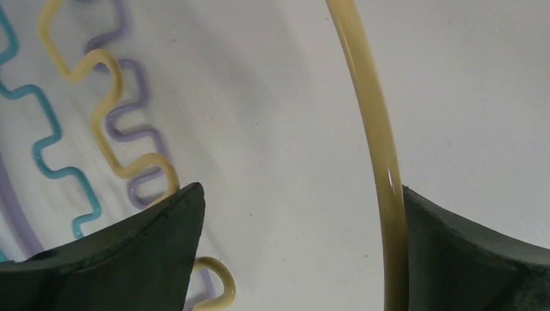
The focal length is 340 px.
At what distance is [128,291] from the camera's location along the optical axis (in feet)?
0.28

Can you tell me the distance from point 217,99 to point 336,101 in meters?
0.08

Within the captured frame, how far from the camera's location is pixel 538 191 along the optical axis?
0.21m

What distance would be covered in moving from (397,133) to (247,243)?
12.3 cm

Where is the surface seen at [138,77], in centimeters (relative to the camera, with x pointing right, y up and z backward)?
(-9.0, 5.2, -22.8)

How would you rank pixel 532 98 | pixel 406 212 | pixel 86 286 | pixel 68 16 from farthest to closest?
pixel 68 16 → pixel 532 98 → pixel 406 212 → pixel 86 286

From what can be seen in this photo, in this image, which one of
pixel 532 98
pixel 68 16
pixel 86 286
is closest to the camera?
pixel 86 286

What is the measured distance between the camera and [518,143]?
20.6cm

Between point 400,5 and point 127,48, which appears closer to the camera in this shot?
point 400,5

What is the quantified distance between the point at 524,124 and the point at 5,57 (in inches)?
13.57

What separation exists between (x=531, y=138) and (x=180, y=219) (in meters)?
0.22

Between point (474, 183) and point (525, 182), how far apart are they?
1.31 inches

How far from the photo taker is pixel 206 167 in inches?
9.00

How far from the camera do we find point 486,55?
204 mm

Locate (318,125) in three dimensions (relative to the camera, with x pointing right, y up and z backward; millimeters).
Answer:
(29, 19, -219)

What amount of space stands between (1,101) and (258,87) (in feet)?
0.57

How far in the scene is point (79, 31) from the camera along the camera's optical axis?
230mm

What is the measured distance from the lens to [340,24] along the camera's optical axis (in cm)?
21.2

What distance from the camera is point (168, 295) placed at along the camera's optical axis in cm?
11.1

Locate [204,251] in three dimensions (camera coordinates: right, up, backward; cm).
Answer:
(-4.7, -6.5, -23.4)

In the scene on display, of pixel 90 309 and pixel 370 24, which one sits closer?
pixel 90 309

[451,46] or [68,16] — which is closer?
[451,46]

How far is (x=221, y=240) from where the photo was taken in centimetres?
23.2
